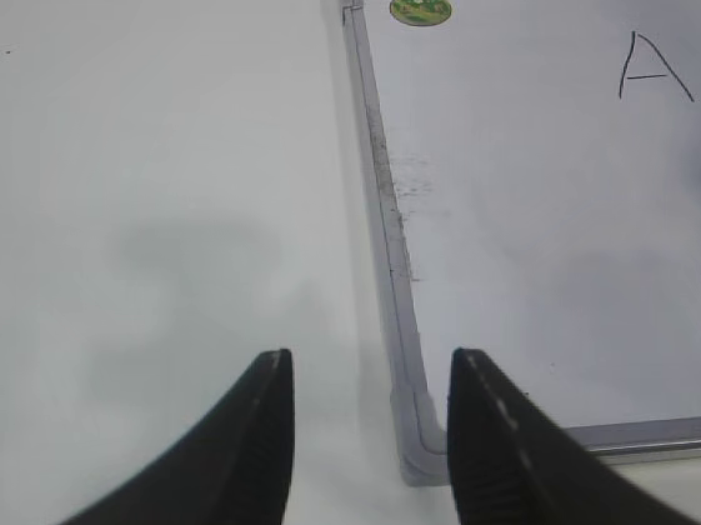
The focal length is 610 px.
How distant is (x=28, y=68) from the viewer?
491 millimetres

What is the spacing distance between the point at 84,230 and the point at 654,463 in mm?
353

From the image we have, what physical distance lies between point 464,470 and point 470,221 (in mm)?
297

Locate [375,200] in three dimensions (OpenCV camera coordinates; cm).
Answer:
(1.7, -4.1, 40.4)

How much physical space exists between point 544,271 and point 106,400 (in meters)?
0.256

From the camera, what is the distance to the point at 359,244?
0.391 metres

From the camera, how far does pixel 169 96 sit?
0.473m

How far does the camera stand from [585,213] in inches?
15.52

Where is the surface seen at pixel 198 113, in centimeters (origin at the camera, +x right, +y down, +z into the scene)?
(-11.5, -11.3, 46.2)

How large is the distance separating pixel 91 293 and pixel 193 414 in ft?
0.338

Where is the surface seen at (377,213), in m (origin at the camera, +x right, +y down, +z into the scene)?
(0.018, -0.032, 0.396)

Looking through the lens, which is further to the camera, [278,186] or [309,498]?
[278,186]

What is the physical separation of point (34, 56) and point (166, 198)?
0.661 ft

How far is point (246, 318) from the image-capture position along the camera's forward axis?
361 millimetres

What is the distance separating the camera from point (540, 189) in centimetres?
40.6

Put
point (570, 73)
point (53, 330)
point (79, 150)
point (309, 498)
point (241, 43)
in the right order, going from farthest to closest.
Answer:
point (241, 43)
point (570, 73)
point (79, 150)
point (53, 330)
point (309, 498)

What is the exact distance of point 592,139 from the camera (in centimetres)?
43.3

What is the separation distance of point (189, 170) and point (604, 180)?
284 millimetres

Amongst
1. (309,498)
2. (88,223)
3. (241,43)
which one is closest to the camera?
(309,498)

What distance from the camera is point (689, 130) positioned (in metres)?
0.439

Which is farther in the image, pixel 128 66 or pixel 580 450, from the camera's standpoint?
pixel 128 66

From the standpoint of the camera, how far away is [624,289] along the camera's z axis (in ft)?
1.184

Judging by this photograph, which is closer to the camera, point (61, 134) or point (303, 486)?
point (303, 486)
